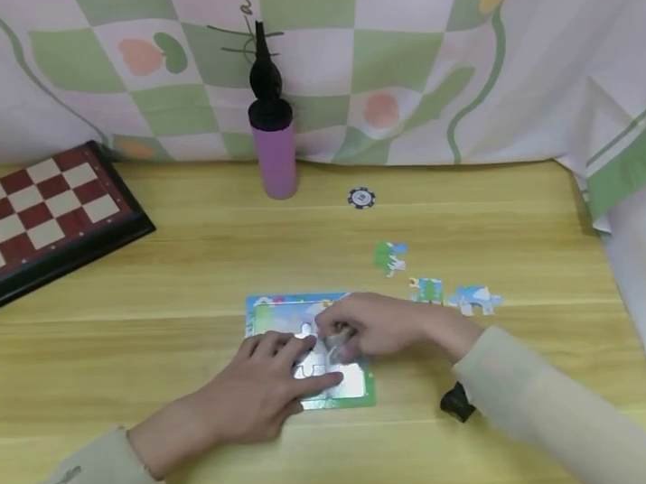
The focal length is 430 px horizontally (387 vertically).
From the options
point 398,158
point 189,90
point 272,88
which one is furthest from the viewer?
point 398,158

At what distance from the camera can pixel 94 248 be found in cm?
55.2

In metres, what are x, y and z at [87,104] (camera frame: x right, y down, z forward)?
(-0.279, -0.182, 0.519)

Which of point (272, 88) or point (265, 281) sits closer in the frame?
point (272, 88)

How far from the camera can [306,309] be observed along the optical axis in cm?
53.9

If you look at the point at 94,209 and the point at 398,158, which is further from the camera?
the point at 398,158

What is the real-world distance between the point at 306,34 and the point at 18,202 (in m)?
0.43

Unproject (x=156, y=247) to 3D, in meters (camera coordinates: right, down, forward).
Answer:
(-0.224, 0.009, 0.585)

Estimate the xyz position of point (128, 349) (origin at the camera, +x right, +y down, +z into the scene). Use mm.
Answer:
(-224, 138, 503)

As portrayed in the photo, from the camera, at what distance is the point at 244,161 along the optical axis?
664mm

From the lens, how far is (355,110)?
0.54m

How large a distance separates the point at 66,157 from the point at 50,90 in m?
0.12

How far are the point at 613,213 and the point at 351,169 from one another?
0.36 m

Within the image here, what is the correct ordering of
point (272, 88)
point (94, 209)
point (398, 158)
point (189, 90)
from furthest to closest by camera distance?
point (398, 158) → point (94, 209) → point (189, 90) → point (272, 88)

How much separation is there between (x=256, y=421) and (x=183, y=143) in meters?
0.41

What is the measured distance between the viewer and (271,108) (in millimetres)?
472

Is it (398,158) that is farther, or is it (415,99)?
(398,158)

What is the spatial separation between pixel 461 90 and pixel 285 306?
361 mm

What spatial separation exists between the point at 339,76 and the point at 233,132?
0.19 m

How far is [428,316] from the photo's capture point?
1.379 ft

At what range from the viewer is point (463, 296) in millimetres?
548

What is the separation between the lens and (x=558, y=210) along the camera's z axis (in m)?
0.61

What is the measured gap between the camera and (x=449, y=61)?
1.459ft
